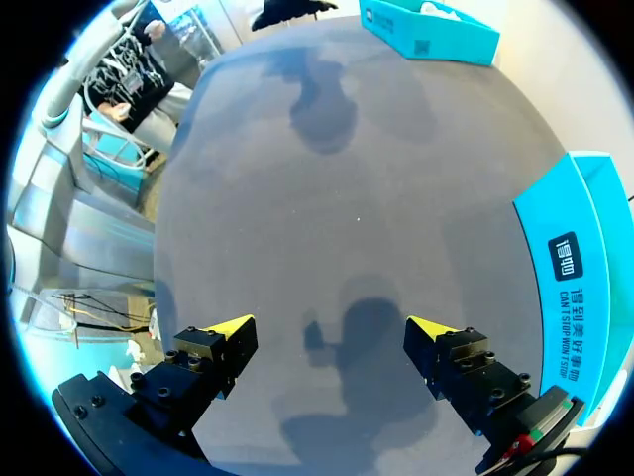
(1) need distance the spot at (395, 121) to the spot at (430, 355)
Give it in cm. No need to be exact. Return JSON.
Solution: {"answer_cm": 33}
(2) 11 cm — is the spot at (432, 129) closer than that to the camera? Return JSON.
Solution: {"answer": false}
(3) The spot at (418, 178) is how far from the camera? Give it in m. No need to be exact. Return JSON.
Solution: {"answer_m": 0.26}
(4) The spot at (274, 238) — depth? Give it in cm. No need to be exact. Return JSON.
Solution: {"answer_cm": 27}
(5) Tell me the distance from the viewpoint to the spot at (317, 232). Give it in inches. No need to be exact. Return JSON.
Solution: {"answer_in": 10}
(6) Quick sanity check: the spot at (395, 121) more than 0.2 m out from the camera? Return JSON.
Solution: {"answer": true}
